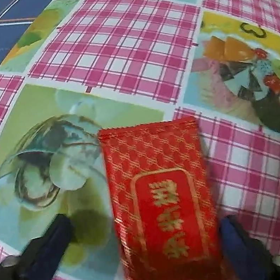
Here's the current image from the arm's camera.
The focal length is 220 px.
For the log: distance between the checked tablecloth seen at 131,51 and pixel 58,235?
1) 13.8 cm
2) 3.0 cm
3) 29.7 cm
4) 6.4 cm
1
Determine whether pixel 204,249 is positioned farther from the camera than the checked tablecloth seen at 131,51.
1) No
2) Yes
1
What's the distance to pixel 56,134 from the camera position?
1) 2.9 cm
2) 30.0 cm
3) 13.8 cm
4) 6.4 cm
3
Which one is closer to the lens, pixel 124,139 or pixel 58,235, in this image?
1) pixel 124,139
2) pixel 58,235
2
Work out whether pixel 43,120 or pixel 169,241 is the more distant one.
1) pixel 169,241
2) pixel 43,120
2
How long would a straight line from pixel 169,241 to pixel 56,134 be?
1) 4.9 cm
2) 9.8 cm
2
How far is pixel 43,120 from pixel 179,187?
1) 20.4 cm
2) 40.6 cm
3) 81.0 cm
4) 10.2 cm
4
